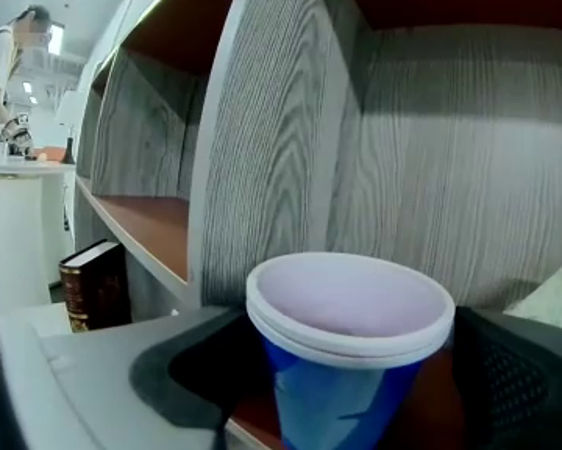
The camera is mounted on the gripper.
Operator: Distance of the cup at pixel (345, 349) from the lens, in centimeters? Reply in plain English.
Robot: The range from the camera to the cup at pixel (345, 349) is 4.9 cm.
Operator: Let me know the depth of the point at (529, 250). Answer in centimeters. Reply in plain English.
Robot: Seen from the camera, the point at (529, 250) lies at a depth of 10.2 cm.
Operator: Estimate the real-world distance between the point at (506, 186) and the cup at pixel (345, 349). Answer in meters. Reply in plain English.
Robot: The Euclidean distance from the point at (506, 186) to the cup at pixel (345, 349) measures 0.158 m.
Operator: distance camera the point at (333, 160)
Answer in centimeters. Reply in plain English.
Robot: The point at (333, 160) is at a depth of 16.4 cm.
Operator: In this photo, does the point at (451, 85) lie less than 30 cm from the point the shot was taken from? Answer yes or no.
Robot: yes
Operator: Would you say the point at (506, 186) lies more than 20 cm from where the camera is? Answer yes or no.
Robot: no
